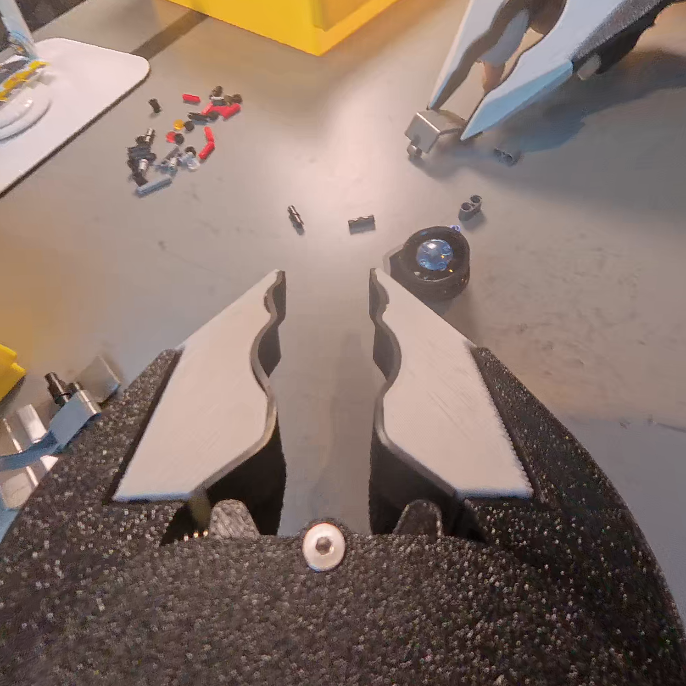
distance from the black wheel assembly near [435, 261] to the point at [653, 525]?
About 13.0 cm, straight-line.
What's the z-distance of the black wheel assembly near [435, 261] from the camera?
Its depth is about 16.4 cm.
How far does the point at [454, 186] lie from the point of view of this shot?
The depth is 22.5 cm.
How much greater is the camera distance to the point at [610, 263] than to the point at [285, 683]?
Roughly 15.0 cm farther from the camera.
